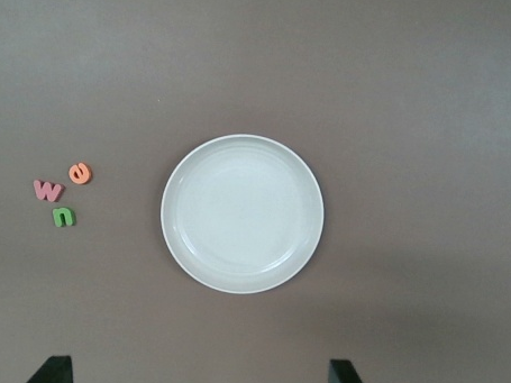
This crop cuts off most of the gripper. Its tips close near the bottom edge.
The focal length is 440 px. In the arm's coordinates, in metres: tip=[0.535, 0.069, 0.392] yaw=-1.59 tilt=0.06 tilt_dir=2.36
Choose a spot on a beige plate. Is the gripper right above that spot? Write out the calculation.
Beige plate: at (244, 215)
Going straight down, the gripper lands at: (234, 208)
Offset right in the image ≈ 0.012 m
Offset up in the image ≈ -0.008 m
Image right, in the arm's axes = (cos(yaw), sin(yaw)) = (cos(-1.59), sin(-1.59)) = (-0.019, -1.000)
Image up, in the arm's axes = (-sin(yaw), cos(yaw)) = (1.000, -0.019)
Move = offset right × image right + offset up × image up = 0.012 × (-0.019, -1.000) + (-0.008) × (1.000, -0.019) = (-0.008, -0.012) m
New position = tip + move = (0.535, 0.069) + (-0.008, -0.012) = (0.527, 0.057) m
Distance to move = √((-0.008)² + (-0.012)²) = 0.014 m
Lined up (within 0.02 m)? 0.014 < 0.02, so yes
